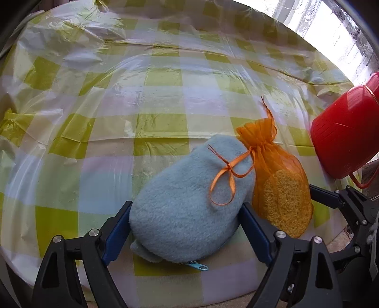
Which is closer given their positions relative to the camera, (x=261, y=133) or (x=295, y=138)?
(x=261, y=133)

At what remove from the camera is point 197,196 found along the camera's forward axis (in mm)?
94

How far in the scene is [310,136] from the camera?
7.77 inches

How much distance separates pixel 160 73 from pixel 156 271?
0.835 feet

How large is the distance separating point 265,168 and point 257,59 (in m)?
0.353

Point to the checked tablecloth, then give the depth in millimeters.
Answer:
(118, 95), 166 millimeters

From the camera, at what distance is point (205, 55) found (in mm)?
249

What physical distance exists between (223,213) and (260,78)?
0.301 metres

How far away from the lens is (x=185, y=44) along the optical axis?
0.253 metres

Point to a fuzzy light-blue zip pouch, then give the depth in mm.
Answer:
(189, 204), 91 mm

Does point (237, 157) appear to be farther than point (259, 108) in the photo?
No

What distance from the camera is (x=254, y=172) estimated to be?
12.0 cm

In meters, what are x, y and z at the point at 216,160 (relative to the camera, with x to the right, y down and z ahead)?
(0.023, -0.003, 0.111)

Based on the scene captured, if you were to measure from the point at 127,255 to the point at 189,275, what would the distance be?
0.182 feet

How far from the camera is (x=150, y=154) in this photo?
5.51 inches

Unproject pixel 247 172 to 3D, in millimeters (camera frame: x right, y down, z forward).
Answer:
(50, 7, 113)

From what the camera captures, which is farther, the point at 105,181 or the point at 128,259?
the point at 105,181

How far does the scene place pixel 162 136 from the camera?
150mm

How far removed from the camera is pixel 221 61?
24.8cm
